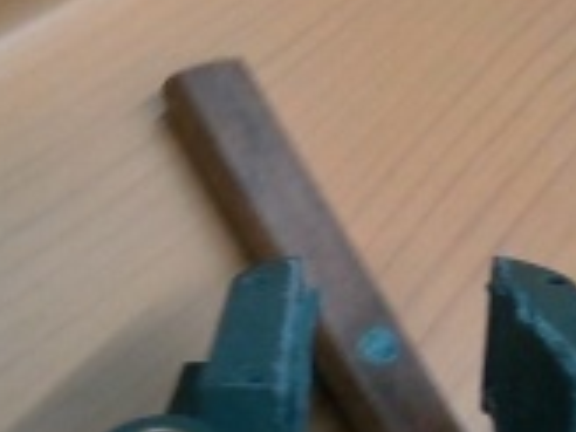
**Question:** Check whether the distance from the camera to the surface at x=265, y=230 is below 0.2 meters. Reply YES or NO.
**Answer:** YES

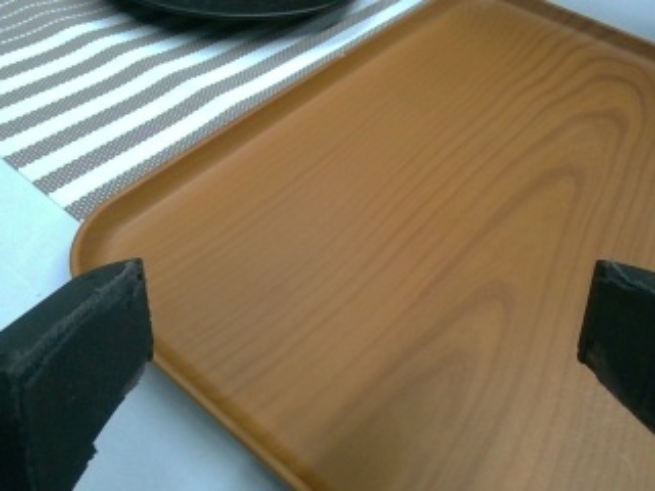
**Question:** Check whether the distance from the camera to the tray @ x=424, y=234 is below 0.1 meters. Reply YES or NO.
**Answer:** NO

